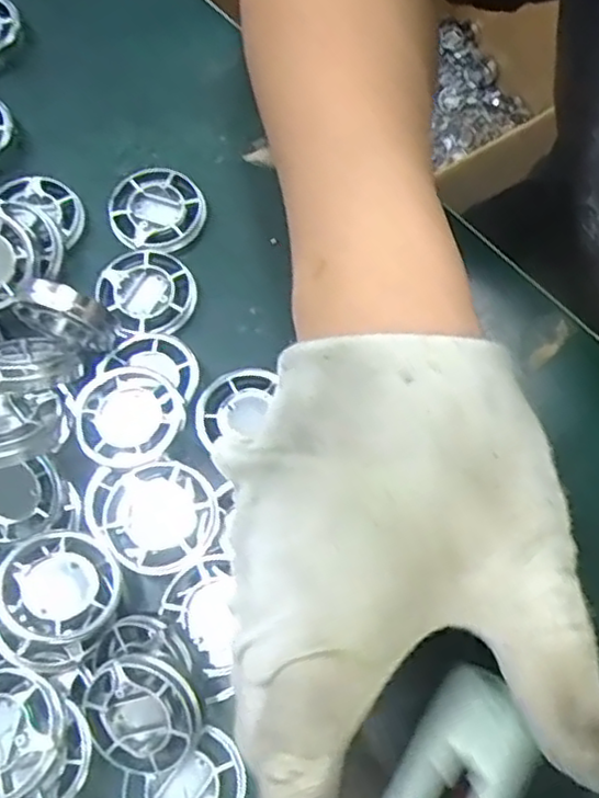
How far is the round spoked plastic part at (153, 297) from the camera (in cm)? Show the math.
Edges: (95, 293), (197, 293)
True size ≈ 4.2 cm
Size in pixels = 197 - 95 = 102 px
Focal length ≈ 750 px
Depth = focal length · true size / size in pixels = 750 · 4.2 / 102 = 30.9 cm
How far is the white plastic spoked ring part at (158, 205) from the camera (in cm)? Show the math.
Edges: (108, 210), (207, 210)
True size ≈ 4.3 cm
Size in pixels = 207 - 108 = 99 px
Depth = focal length · true size / size in pixels = 750 · 4.3 / 99 = 32.6 cm
